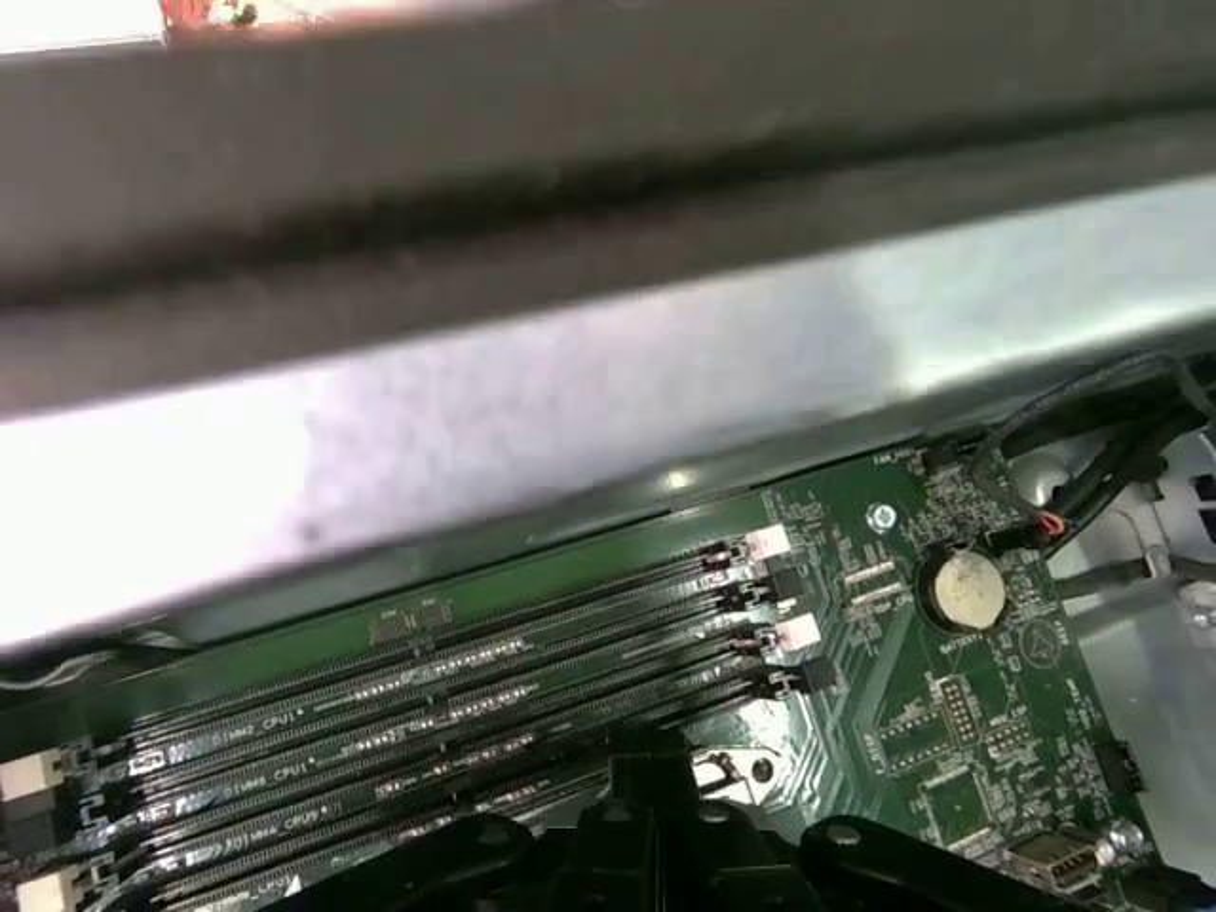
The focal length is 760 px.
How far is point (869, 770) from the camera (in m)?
0.179
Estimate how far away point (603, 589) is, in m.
0.174
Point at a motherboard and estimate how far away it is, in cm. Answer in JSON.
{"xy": [850, 626], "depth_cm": 18.6}
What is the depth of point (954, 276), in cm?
3.1
